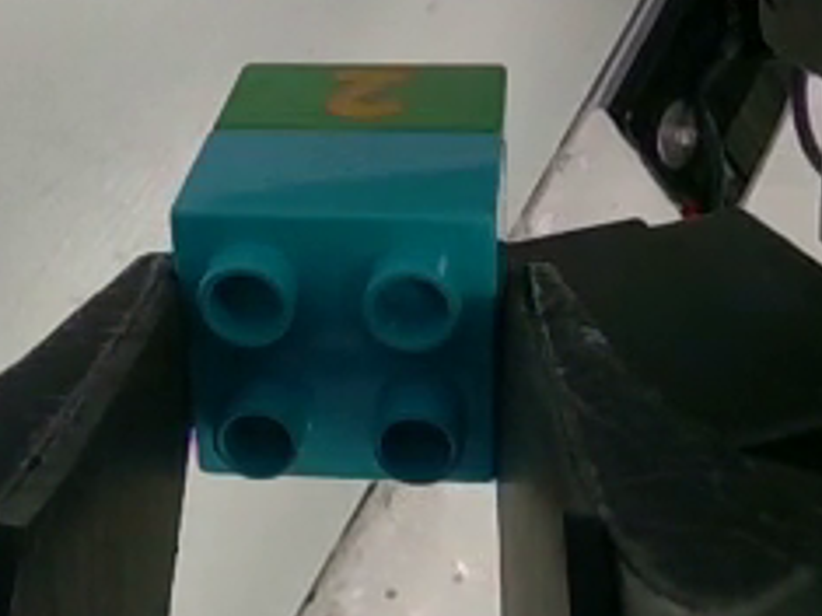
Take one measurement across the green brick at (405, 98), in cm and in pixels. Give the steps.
Physical span ≈ 3.1 cm
Opposite edges: (232, 98), (501, 98)
Span in pixels = 501 − 232 = 269 px
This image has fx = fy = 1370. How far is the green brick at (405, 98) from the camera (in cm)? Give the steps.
Depth = focal length × physical span / span in pixels = 1370 × 3.1 / 269 = 15.8 cm
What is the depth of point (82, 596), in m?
0.092
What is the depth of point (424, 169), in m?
0.139
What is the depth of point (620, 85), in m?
0.539
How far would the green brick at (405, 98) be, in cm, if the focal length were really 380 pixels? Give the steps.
Depth = focal length × physical span / span in pixels = 380 × 3.1 / 269 = 4.4 cm
